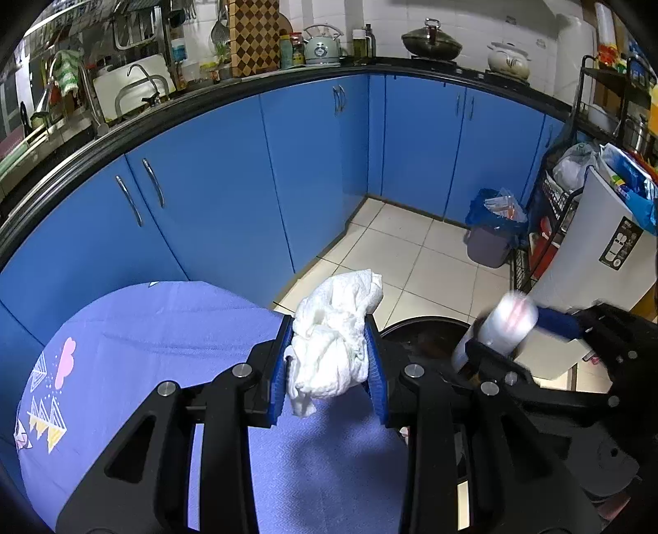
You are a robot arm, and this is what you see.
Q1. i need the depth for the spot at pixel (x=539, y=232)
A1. about 83.7 cm

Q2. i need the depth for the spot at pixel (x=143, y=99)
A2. about 43.0 cm

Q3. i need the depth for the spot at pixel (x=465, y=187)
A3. about 105.9 cm

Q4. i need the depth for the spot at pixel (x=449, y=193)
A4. about 113.6 cm

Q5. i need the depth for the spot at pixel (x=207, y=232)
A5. about 56.3 cm

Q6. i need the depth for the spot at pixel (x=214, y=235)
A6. about 58.6 cm

